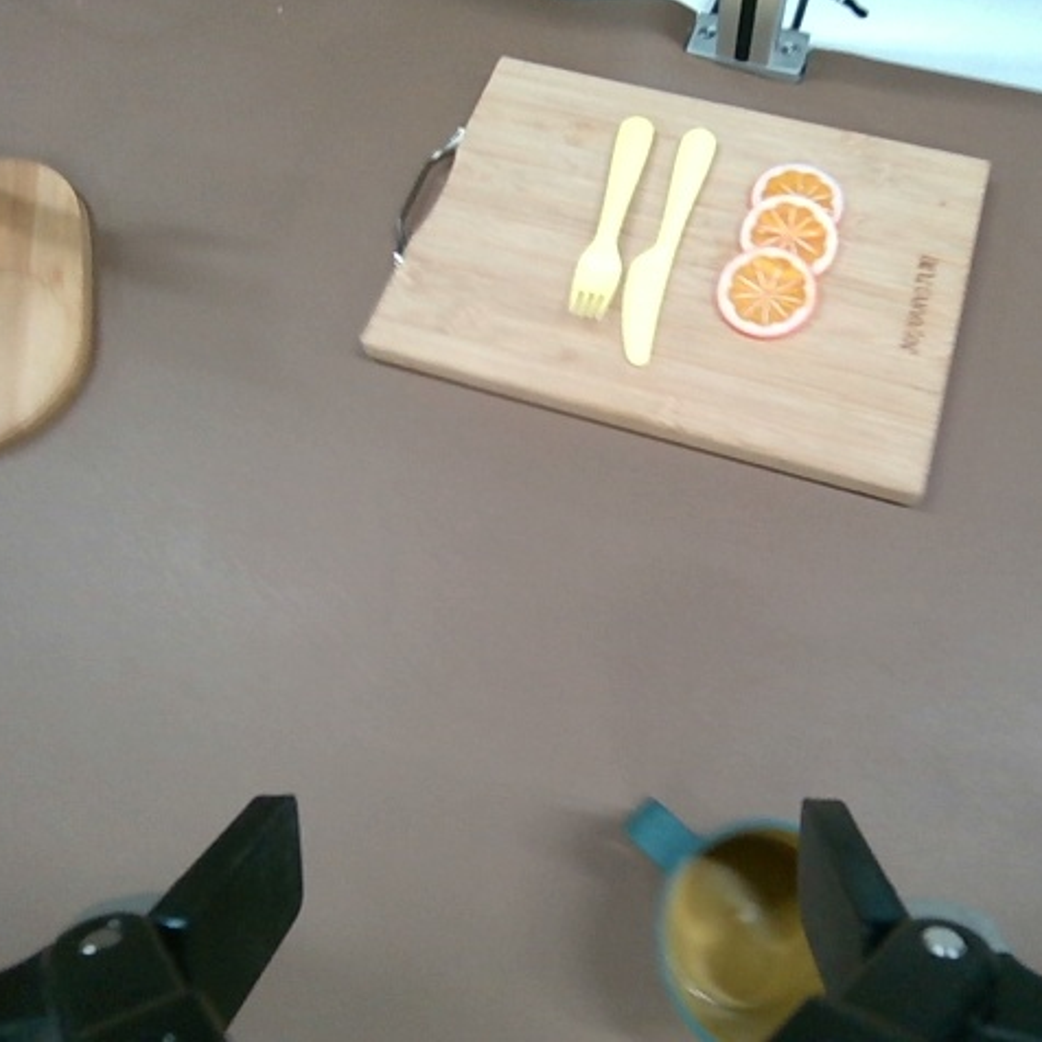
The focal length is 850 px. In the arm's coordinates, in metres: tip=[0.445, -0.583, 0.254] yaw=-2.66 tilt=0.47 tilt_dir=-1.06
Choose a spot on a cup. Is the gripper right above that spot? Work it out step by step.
Cup: at (738, 970)
Where the gripper would land: (596, 859)
Error right in the picture ~ 0.060 m
Error up in the picture ~ -0.045 m
Picture right, in the arm's axes = (cos(yaw), sin(yaw)) = (cos(-2.66), sin(-2.66)) = (-0.886, -0.463)
Picture up, in the arm's axes = (-sin(yaw), cos(yaw)) = (0.463, -0.886)
Move = error right * picture right + error up * picture up = 0.060 * (-0.886, -0.463) + (-0.045) * (0.463, -0.886) = (-0.074, 0.012) m
Target = tip + move = (0.445, -0.583) + (-0.074, 0.012) = (0.371, -0.571) m
Length of the move = sqrt((-0.074)**2 + 0.012**2) = 0.075 m
Lined up (within 0.02 m)? 0.075 >= 0.02, so no
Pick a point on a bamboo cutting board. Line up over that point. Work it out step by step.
Bamboo cutting board: at (837, 401)
Where the gripper would land: (596, 859)
Error right in the picture ~ 0.138 m
Error up in the picture ~ 0.234 m
Picture right, in the arm's axes = (cos(yaw), sin(yaw)) = (cos(-2.66), sin(-2.66)) = (-0.886, -0.463)
Picture up, in the arm's axes = (-sin(yaw), cos(yaw)) = (0.463, -0.886)
Move = error right * picture right + error up * picture up = 0.138 * (-0.886, -0.463) + 0.234 * (0.463, -0.886) = (-0.014, -0.271) m
Target = tip + move = (0.445, -0.583) + (-0.014, -0.271) = (0.431, -0.854) m
Length of the move = sqrt((-0.014)**2 + (-0.271)**2) = 0.271 m
Already lined up (within 0.02 m)? 0.271 >= 0.02, so no
